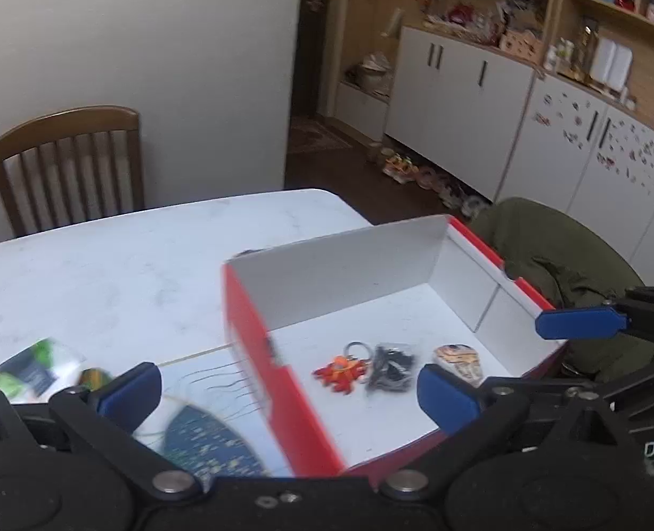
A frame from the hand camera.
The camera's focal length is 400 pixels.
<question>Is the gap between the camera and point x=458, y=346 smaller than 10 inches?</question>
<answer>No</answer>
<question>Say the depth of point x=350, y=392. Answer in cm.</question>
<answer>Around 37.7 centimeters</answer>
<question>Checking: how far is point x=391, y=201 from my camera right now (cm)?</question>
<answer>Around 229.9 centimeters</answer>
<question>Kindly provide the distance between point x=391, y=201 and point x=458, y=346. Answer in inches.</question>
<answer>Around 77.2 inches</answer>
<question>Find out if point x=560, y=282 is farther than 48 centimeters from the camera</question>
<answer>Yes</answer>
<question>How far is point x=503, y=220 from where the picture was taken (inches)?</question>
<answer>Around 30.8 inches</answer>
